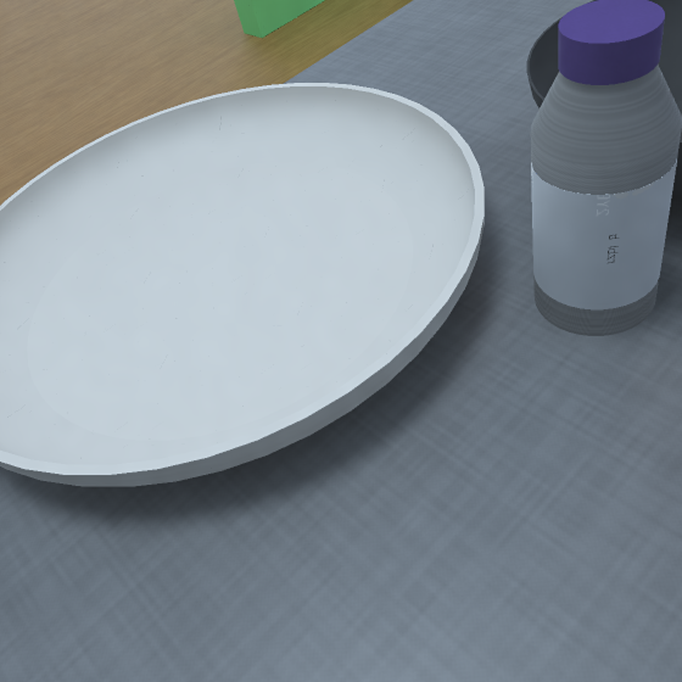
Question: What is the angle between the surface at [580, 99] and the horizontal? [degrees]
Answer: 64

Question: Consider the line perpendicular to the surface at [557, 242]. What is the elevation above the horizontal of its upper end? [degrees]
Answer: 0

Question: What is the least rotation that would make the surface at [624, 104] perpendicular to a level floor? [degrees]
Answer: 26

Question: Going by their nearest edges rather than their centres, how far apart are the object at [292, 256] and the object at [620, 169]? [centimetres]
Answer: 2.0

